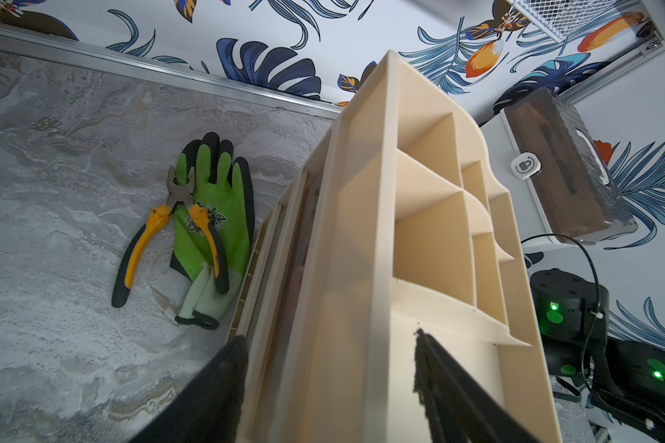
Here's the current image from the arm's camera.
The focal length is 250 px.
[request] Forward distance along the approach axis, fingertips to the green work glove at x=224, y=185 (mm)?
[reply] Still 254 mm.
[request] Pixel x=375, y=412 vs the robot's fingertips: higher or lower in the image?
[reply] In the image, pixel x=375, y=412 appears lower than the robot's fingertips.
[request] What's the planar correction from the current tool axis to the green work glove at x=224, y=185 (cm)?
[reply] The alignment correction needed for the green work glove at x=224, y=185 in the gripper's frame is 15 cm left and 4 cm down.
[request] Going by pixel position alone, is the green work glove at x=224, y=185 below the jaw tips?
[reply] No.
